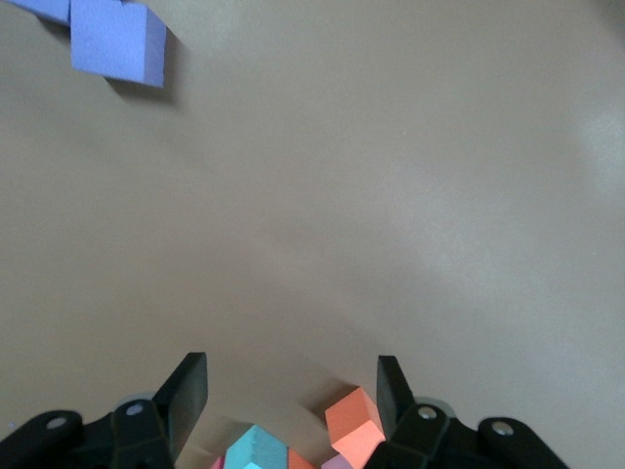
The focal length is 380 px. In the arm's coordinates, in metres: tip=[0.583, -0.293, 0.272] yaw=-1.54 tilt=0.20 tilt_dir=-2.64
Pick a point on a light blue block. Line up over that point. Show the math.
Light blue block: at (118, 36)
Spot straight below the gripper: (283, 229)
Offset right in the image ≈ -0.131 m
Offset up in the image ≈ 0.186 m
Image right, in the arm's axes = (cos(yaw), sin(yaw)) = (cos(-1.54), sin(-1.54)) = (0.031, -1.000)
Image up, in the arm's axes = (-sin(yaw), cos(yaw)) = (1.000, 0.031)
Move = offset right × image right + offset up × image up = -0.131 × (0.031, -1.000) + 0.186 × (1.000, 0.031) = (0.182, 0.137) m
Target = tip + move = (0.583, -0.293) + (0.182, 0.137) = (0.765, -0.156) m
Length of the move = √(0.182² + 0.137²) = 0.228 m
Lined up before moving (within 0.02 m)? 0.228 ≥ 0.02, so no
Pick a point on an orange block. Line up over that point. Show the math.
Orange block: at (354, 425)
Spot straight below the gripper: (283, 229)
Offset right in the image ≈ 0.075 m
Offset up in the image ≈ -0.233 m
Image right, in the arm's axes = (cos(yaw), sin(yaw)) = (cos(-1.54), sin(-1.54)) = (0.031, -1.000)
Image up, in the arm's axes = (-sin(yaw), cos(yaw)) = (1.000, 0.031)
Move = offset right × image right + offset up × image up = 0.075 × (0.031, -1.000) + (-0.233) × (1.000, 0.031) = (-0.231, -0.082) m
Target = tip + move = (0.583, -0.293) + (-0.231, -0.082) = (0.352, -0.375) m
Length of the move = √((-0.231)² + (-0.082)²) = 0.245 m
Lined up before moving (within 0.02 m)? 0.245 ≥ 0.02, so no
